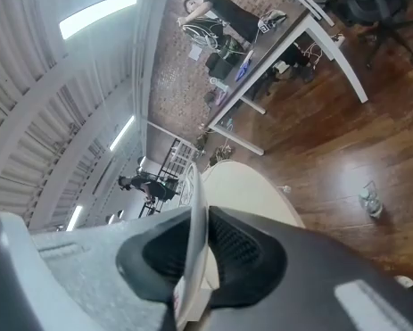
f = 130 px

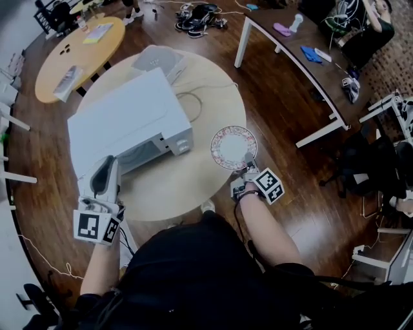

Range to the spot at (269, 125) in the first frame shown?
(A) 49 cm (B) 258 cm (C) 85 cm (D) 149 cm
(D)
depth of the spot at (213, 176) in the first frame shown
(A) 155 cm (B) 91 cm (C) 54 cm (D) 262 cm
(C)
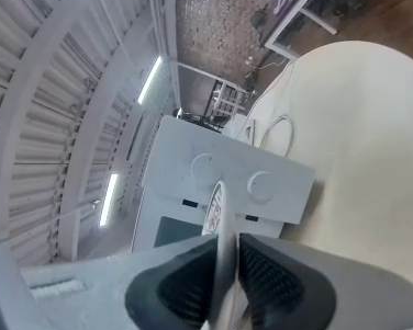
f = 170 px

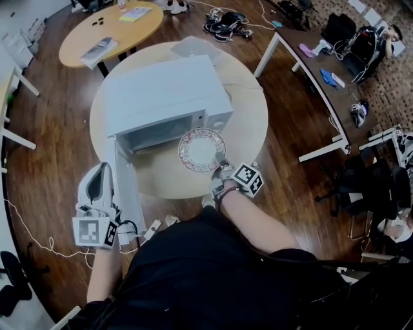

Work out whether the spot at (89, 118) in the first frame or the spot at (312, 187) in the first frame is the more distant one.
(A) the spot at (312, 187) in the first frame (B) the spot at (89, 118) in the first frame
(B)
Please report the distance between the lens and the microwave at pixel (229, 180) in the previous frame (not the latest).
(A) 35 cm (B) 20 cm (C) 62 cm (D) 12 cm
(B)
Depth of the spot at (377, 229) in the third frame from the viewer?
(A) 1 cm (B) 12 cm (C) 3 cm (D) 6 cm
(B)
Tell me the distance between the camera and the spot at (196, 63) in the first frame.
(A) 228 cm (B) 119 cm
(A)
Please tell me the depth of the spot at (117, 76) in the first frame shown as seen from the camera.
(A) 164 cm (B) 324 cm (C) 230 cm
(C)
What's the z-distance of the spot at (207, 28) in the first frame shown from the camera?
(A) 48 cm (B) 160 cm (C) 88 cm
(C)
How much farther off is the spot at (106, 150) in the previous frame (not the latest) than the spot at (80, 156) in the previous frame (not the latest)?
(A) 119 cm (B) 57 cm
(A)
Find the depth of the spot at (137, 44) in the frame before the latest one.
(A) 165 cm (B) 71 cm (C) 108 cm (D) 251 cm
(D)
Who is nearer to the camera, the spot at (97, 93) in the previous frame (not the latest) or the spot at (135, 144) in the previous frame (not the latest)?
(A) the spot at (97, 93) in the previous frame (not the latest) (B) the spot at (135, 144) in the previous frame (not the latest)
(A)
